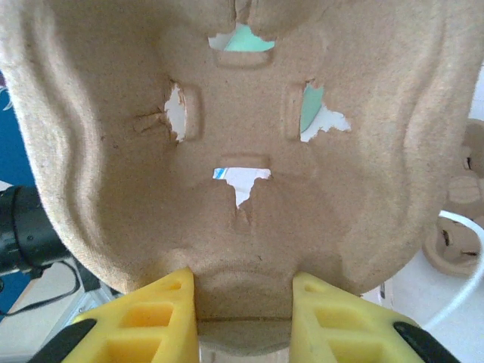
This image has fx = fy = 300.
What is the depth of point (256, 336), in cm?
8.8
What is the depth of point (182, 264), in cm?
9.0
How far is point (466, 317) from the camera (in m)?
0.39
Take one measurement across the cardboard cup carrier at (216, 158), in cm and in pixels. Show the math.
Real size: about 10.5 cm
Opposite edges: (29, 158), (457, 158)
Apparent size = 457 - 29 = 428 px
